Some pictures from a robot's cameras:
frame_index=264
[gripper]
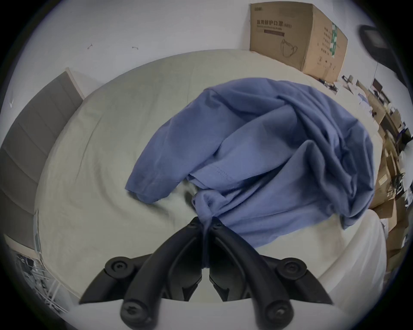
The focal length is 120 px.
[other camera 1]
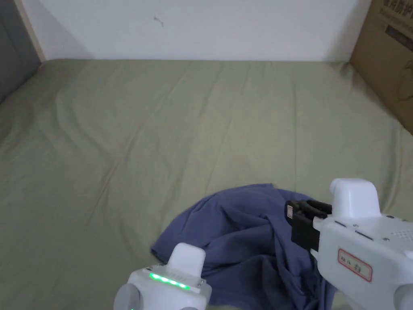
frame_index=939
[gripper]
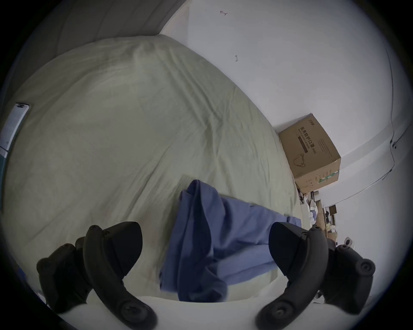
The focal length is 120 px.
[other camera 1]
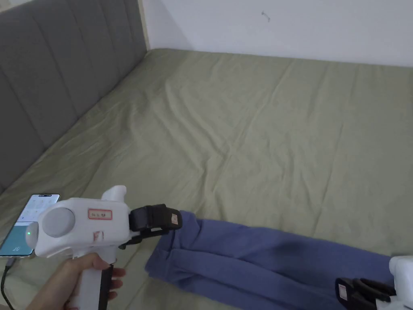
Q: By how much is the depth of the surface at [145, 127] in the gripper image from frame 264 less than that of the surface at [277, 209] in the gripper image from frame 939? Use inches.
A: 7.0
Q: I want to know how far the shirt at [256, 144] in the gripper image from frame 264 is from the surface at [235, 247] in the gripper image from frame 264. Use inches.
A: 4.3
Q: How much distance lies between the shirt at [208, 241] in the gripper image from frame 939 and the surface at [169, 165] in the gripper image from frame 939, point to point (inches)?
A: 4.3
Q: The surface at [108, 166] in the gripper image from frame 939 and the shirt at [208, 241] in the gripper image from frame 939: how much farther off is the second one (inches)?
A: 1.6
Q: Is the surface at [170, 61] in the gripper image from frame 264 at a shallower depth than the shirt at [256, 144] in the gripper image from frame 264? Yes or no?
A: No.
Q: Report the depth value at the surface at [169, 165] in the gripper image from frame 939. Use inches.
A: 5.8
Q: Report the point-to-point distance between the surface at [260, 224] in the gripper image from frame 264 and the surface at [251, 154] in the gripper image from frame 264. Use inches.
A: 3.2
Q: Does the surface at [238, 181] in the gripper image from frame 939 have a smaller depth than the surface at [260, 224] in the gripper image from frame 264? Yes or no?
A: No.
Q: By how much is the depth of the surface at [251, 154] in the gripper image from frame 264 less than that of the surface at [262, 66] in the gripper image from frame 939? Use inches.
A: 21.8
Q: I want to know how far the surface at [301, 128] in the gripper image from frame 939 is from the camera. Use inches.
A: 39.5
